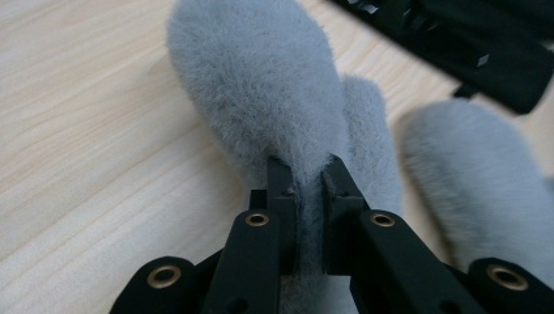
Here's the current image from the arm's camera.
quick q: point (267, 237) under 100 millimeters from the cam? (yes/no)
Yes.
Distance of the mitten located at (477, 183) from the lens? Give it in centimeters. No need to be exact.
15 centimeters.
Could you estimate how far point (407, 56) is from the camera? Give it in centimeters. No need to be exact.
22 centimeters.
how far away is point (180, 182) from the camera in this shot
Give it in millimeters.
156 millimeters.
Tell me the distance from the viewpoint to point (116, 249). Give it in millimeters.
138 millimeters.
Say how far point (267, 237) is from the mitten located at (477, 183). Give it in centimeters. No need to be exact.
14 centimeters.
